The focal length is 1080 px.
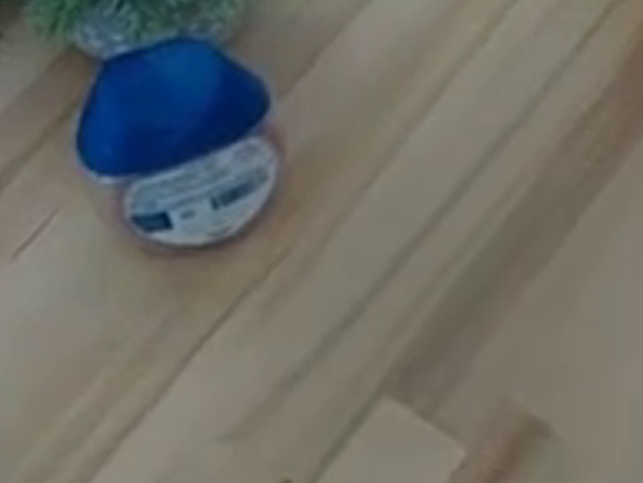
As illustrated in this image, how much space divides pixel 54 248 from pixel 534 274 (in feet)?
0.657

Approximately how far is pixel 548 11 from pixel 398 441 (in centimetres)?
23.2

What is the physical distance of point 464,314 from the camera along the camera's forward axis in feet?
1.513

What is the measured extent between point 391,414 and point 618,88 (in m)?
0.197

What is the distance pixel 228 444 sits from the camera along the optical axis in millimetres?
442

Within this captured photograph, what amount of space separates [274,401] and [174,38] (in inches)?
5.64

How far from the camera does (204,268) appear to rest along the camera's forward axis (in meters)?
0.479

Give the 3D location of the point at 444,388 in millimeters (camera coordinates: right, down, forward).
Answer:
(51, 61, 446)

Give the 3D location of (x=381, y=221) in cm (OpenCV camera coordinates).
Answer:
(2.8, -0.8, 48.5)

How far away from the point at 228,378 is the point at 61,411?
64 mm

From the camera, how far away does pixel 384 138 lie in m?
0.505

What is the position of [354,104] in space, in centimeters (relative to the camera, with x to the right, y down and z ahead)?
(1.7, -6.2, 51.4)

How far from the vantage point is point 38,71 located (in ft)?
1.739

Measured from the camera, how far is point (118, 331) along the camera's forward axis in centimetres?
46.8

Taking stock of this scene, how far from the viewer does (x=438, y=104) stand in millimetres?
512

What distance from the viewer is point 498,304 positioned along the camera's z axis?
0.463 m

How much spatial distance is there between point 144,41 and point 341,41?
0.111 meters

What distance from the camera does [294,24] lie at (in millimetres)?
537
